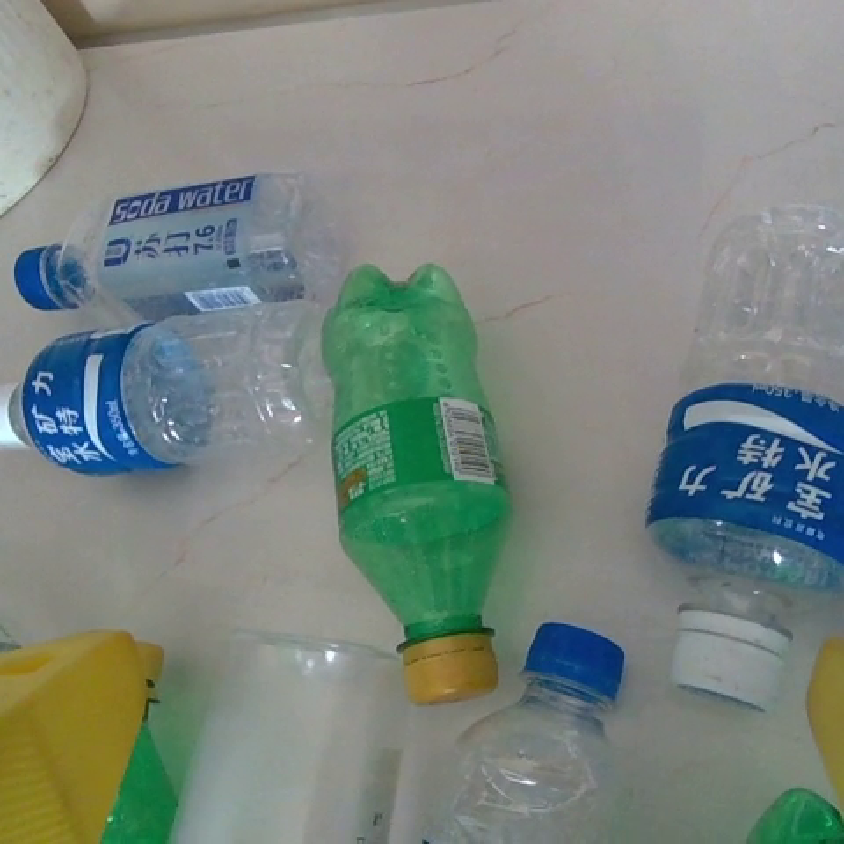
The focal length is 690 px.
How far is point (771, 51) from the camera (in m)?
0.342
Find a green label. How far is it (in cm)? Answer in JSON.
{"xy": [419, 440], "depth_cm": 22.7}
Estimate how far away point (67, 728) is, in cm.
7.9
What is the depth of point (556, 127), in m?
0.354
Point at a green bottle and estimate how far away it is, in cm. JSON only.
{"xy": [800, 818], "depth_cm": 18.3}
